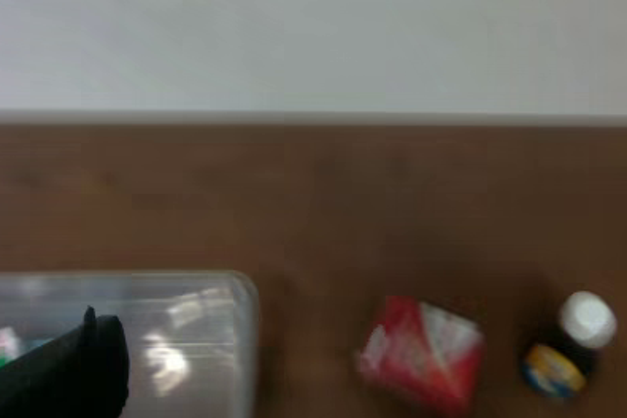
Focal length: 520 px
Does the red box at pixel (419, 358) lie closer than 20 cm to the tips of the claw? Answer: no
Distance of the container at pixel (186, 312) from the gripper fingertips? Answer: 36.2 cm
